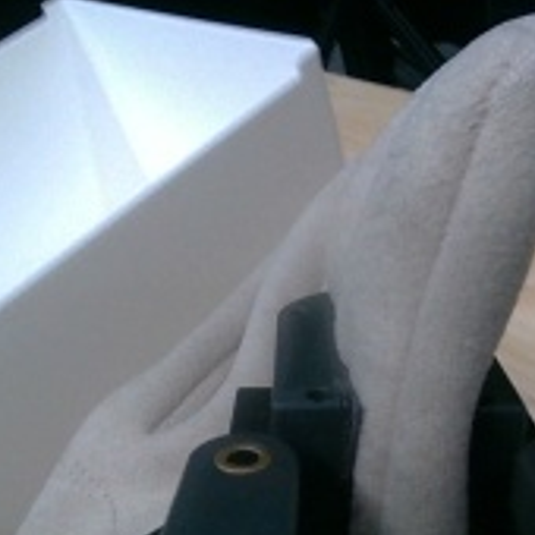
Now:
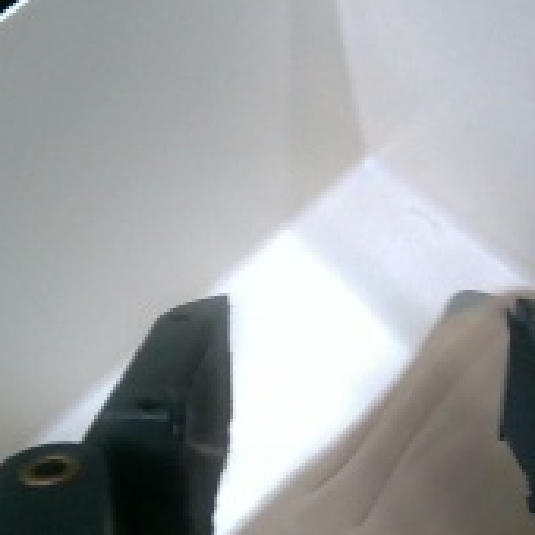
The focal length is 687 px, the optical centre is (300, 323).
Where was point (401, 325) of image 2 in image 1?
hidden
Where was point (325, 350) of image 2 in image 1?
hidden
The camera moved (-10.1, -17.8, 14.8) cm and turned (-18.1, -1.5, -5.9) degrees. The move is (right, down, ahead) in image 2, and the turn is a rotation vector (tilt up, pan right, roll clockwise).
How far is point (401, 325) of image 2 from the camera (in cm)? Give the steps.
In image 1: hidden, so can't triangulate
Depth by eye ≈ 25.4 cm
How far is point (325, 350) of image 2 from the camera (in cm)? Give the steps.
In image 1: hidden, so can't triangulate
Depth by eye ≈ 25.6 cm
